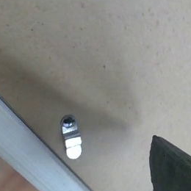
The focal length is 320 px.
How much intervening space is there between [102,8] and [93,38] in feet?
0.045

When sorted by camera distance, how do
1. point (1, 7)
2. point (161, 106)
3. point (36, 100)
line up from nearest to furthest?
point (1, 7) → point (36, 100) → point (161, 106)

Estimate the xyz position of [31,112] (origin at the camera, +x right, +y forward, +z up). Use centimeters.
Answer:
(-3.0, 14.9, -0.8)

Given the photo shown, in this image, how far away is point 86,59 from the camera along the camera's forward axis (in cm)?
14.6

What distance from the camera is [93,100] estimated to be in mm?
155

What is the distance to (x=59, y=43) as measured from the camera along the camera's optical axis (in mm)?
139

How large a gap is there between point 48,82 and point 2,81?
2.1cm

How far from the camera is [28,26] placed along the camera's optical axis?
132 millimetres

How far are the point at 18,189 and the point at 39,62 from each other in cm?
7.2

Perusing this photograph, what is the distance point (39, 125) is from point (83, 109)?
23mm

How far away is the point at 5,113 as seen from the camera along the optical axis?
14.1 centimetres

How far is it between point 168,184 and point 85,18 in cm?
7.7

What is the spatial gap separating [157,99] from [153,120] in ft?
0.040

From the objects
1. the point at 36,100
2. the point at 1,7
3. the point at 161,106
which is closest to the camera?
the point at 1,7

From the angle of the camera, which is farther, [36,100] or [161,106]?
[161,106]

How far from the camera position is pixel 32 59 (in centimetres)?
13.8

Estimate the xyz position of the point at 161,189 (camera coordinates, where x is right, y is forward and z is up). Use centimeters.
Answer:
(2.6, 12.9, -3.8)

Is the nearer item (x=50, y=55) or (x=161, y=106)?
(x=50, y=55)

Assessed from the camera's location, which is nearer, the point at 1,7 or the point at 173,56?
the point at 1,7

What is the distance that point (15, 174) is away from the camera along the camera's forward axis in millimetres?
162

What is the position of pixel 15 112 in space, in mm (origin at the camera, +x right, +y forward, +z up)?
(-37, 145, -8)

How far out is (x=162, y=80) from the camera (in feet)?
0.534

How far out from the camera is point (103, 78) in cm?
15.2
